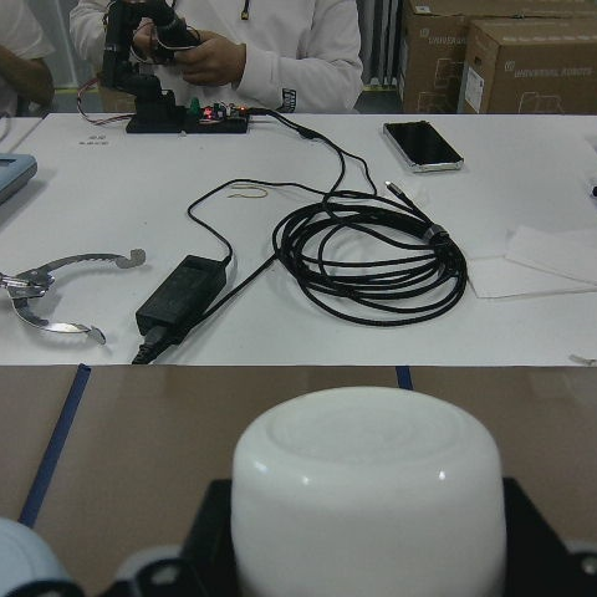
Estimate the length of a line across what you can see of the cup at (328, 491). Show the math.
Actual size ≈ 5.6 cm
Endpoints: (233, 491), (503, 491)
Size in pixels = 503 - 233 = 270 px
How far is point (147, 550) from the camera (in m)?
0.327
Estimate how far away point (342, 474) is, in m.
0.107
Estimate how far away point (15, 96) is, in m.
1.308
